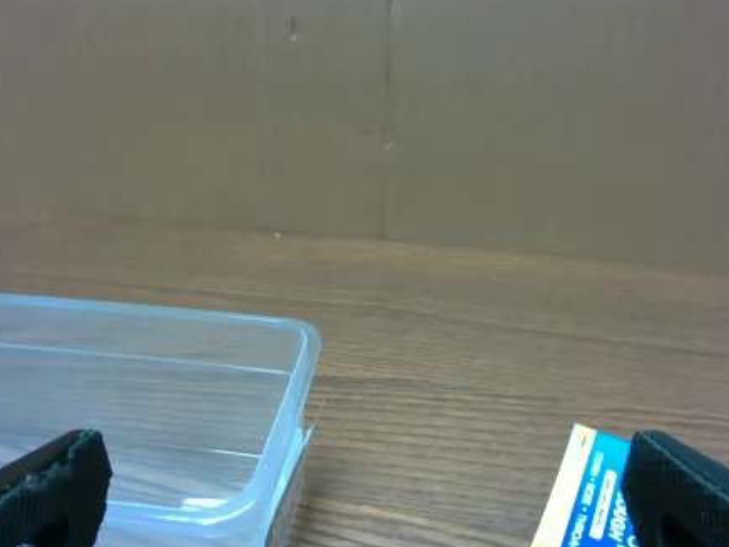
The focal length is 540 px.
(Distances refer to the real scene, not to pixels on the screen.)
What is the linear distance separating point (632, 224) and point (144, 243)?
1.779 feet

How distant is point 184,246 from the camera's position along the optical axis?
2.024 feet

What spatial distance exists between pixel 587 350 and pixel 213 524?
34.9cm

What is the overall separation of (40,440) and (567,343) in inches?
15.52

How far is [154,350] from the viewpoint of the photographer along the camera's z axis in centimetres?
31.5

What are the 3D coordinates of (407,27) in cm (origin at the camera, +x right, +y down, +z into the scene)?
(4.2, -24.3, 52.9)

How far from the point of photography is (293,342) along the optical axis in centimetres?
29.1

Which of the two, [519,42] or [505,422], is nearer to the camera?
[505,422]

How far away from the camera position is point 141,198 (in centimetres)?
67.6

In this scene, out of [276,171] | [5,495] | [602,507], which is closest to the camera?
[5,495]

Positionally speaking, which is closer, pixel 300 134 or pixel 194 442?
pixel 194 442

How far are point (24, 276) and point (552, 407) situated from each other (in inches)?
20.37

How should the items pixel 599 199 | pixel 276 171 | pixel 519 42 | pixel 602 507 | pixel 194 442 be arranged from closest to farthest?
1. pixel 602 507
2. pixel 194 442
3. pixel 519 42
4. pixel 599 199
5. pixel 276 171

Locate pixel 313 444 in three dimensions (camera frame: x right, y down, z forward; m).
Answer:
(-0.033, 0.109, 0.350)

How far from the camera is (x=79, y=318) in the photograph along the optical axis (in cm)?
31.2

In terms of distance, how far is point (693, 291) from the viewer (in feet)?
1.750

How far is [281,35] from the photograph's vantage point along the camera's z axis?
0.555 m

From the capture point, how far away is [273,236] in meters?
0.649

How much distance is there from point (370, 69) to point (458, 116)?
10.3 cm

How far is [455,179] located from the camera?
1.933 feet

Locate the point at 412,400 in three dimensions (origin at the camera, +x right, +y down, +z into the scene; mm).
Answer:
(34, 90, 388)

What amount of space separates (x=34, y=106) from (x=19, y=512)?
714 mm

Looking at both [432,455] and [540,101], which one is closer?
[432,455]
